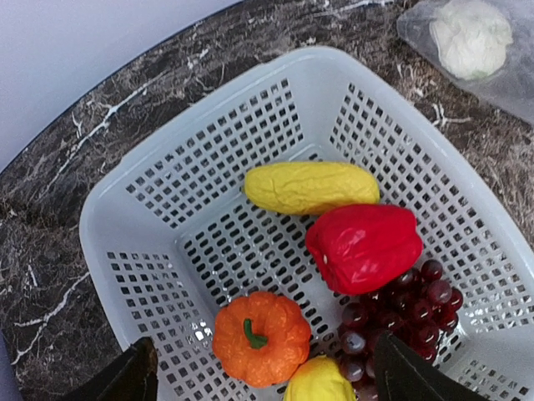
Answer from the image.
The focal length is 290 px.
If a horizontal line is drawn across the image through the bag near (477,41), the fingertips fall below it.
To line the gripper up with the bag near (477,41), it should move 27 cm to the right and 17 cm up.
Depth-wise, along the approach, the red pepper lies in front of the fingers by 10 cm.
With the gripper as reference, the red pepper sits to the right.
